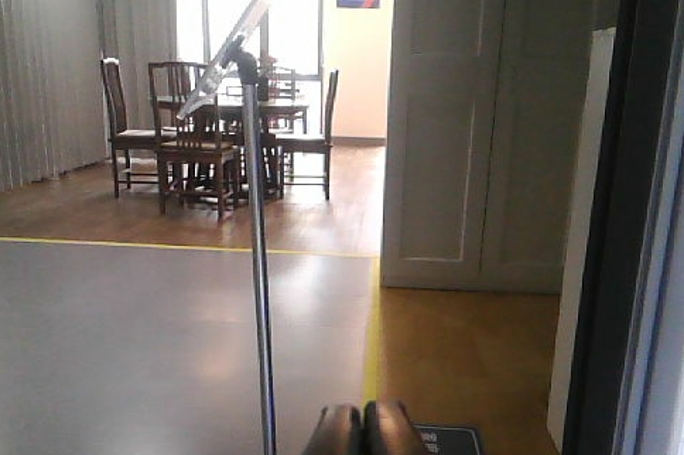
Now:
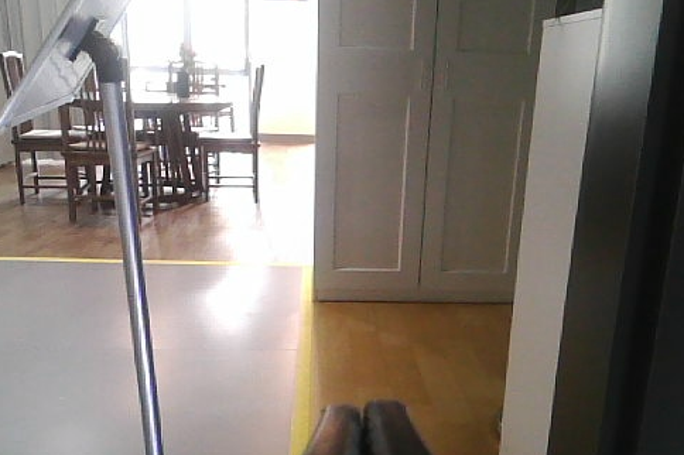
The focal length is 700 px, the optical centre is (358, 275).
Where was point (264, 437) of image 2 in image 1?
[337, 396]
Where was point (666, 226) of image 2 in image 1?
[615, 168]
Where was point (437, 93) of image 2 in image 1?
[500, 97]
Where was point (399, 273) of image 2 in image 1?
[461, 263]
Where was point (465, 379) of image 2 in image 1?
[519, 358]
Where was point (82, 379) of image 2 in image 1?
[179, 344]
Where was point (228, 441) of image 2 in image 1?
[305, 398]
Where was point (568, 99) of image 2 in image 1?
hidden
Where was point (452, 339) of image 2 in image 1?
[509, 324]
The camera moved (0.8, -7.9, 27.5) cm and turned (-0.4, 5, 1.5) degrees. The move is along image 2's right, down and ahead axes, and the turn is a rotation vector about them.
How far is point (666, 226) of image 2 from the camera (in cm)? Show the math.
In image 1: (615, 168)
Lens distortion: small
With the camera's turn undone = (615, 168) rotated by (0.4, -5, -1.5) degrees = (545, 160)
Disparity in x = 545 − 666 = -121 px
Pixels from centre = 545 − 358 = 187 px
Depth = (focal length × move right − pixels from centre × move ahead) ÷ disparity = (700 × 0.8 − 187 × 27.5) ÷ (-121) = (560 − 5142.5) ÷ (-121) = -4582.5 ÷ (-121) = 37.9 cm
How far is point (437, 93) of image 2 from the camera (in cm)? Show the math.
In image 1: (500, 97)
Lens distortion: small
With the camera's turn undone = (500, 97) rotated by (0.4, -5, -1.5) degrees = (433, 91)
Disparity in x = 433 − 437 = -4 px, too small to triangulate
Depth by eye ≈ 302.7 cm
